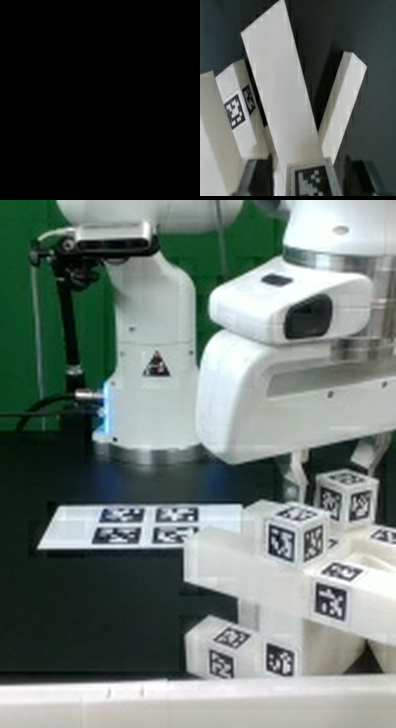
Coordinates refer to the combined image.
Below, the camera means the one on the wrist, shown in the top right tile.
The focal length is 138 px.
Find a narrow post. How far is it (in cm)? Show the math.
Location: (344, 105)
Edge pixels: (327, 103), (351, 111)
Size in pixels = √((351 − 327)² + (111 − 103)²) = 25 px
Actual size ≈ 3.2 cm
Distance from the camera = focal length × actual size / size in pixels = 138 × 3.2 / 25 = 17.7 cm
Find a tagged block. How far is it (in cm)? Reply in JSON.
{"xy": [237, 109], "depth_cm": 13.3}
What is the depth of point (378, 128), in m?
0.202
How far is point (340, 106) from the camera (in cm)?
16.7
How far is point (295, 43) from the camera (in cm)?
18.5
